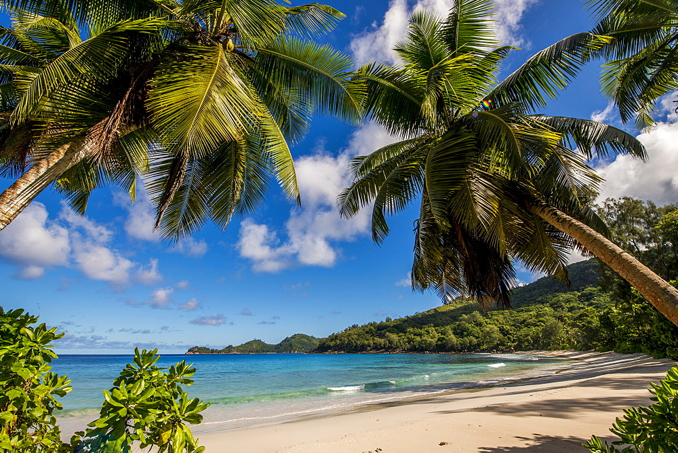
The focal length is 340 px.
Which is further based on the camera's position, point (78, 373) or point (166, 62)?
point (78, 373)

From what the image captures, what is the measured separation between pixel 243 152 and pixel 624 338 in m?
35.2

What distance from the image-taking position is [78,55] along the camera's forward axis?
4.39m

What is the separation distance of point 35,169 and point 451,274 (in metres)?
7.40

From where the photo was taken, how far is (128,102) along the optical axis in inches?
199

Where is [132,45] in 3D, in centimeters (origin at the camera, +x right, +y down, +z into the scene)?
(-329, -289, 545)

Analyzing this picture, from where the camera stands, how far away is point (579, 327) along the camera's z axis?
46.8 metres

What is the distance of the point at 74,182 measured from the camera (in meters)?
6.44

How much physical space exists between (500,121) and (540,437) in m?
4.87

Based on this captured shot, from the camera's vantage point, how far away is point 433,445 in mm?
4766

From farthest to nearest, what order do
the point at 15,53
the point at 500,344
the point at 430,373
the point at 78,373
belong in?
the point at 500,344 > the point at 78,373 > the point at 430,373 > the point at 15,53

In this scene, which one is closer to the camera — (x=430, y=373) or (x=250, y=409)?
(x=250, y=409)

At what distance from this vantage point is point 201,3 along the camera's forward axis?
494 centimetres

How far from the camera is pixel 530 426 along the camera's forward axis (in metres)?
5.56

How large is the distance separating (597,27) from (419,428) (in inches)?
318

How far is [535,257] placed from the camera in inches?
280

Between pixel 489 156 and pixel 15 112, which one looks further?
pixel 489 156

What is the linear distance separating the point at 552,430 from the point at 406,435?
2245 millimetres

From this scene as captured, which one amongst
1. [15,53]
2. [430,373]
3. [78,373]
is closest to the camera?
[15,53]

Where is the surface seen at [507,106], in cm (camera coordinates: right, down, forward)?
(302, -214, 612)

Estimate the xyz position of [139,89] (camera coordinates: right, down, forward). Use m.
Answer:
(-3.06, -2.10, 5.24)

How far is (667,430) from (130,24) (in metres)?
6.50

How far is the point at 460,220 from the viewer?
6441 mm
